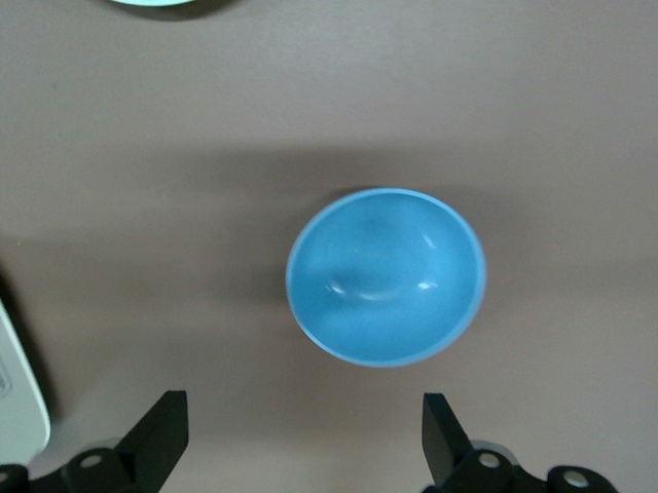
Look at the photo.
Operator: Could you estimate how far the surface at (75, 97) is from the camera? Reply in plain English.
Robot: The surface at (75, 97) lies at roughly 0.274 metres from the camera.
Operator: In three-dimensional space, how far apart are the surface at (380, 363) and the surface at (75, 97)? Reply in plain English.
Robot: Straight-line distance, the surface at (380, 363) to the surface at (75, 97): 0.287 metres.
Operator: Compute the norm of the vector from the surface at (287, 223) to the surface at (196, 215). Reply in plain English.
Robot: The estimated distance from the surface at (196, 215) to the surface at (287, 223) is 0.070 metres.
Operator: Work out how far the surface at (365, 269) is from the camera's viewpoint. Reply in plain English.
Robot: Seen from the camera, the surface at (365, 269) lies at a depth of 0.315 metres.
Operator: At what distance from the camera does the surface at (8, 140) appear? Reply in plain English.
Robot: The surface at (8, 140) is at a depth of 0.284 metres.
